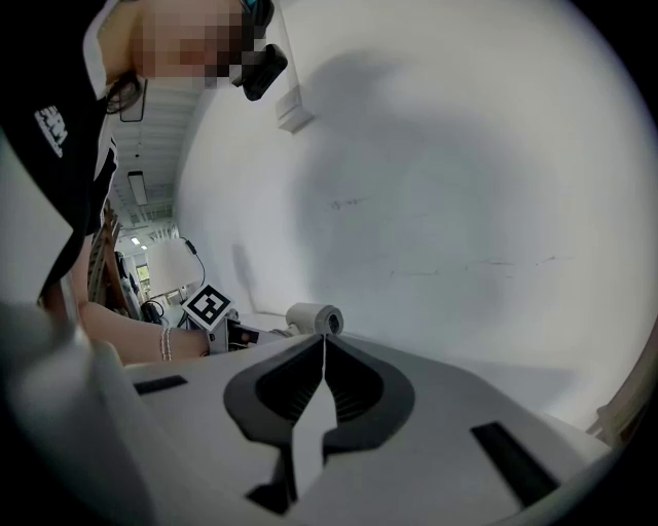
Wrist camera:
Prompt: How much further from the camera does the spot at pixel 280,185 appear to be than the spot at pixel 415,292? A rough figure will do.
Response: 134 millimetres

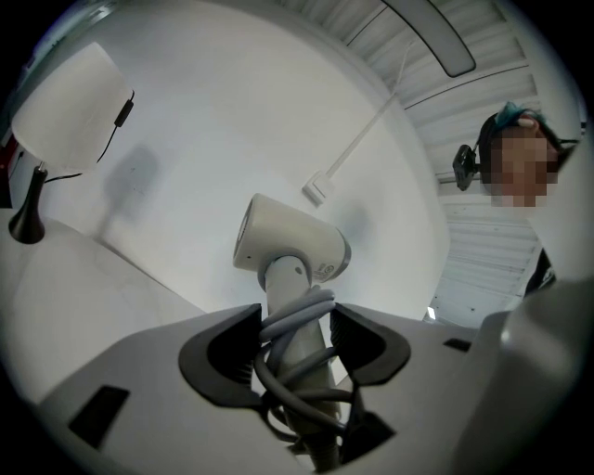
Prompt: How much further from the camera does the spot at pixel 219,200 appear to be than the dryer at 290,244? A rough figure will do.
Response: 263 millimetres

